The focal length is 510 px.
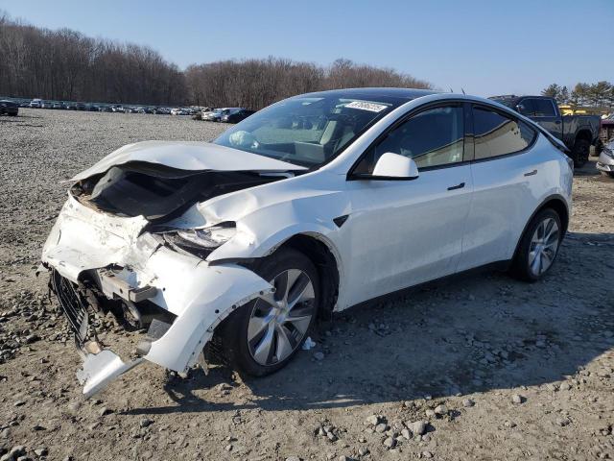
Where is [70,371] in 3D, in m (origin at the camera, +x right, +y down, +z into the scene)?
(-1.42, 0.84, 3.04)

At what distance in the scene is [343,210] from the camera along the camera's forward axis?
3.14 metres

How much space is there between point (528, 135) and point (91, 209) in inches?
153

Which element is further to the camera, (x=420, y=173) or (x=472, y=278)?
(x=472, y=278)

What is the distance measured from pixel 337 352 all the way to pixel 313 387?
1.51 ft

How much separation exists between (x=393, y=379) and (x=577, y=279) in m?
2.97

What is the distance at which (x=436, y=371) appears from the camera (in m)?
3.27

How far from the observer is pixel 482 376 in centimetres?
325

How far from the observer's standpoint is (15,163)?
11.3m

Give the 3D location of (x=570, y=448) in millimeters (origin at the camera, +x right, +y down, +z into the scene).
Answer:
(1345, 1115, 2584)

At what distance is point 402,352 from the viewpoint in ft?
11.4

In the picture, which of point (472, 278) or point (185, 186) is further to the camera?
point (472, 278)

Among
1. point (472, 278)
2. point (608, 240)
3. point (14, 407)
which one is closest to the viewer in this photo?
point (14, 407)

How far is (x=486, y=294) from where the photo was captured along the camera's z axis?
4609 mm

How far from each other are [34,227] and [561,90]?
76.5 meters

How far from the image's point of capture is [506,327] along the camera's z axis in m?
3.96

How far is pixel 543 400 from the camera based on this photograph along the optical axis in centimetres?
301

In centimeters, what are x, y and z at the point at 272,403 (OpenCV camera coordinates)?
(-19, 97, 282)

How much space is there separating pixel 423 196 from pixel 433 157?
1.28ft

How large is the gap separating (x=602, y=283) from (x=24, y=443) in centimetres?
504

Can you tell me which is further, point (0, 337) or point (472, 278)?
point (472, 278)

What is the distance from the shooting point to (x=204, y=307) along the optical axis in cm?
250

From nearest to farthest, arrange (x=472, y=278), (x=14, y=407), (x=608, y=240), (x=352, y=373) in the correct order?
(x=14, y=407) → (x=352, y=373) → (x=472, y=278) → (x=608, y=240)
